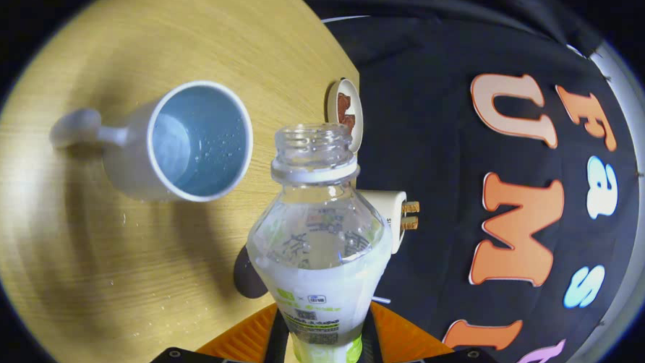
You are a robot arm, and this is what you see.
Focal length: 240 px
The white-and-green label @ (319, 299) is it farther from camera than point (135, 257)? No
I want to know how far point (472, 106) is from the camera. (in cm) Its depth is about 62.4cm.
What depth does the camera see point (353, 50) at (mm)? 843mm from the camera.
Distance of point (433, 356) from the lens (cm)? Close to 6.4cm.
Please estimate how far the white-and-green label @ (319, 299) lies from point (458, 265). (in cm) It comes to 64.4cm.
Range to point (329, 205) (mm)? Roughly 86mm from the viewpoint.
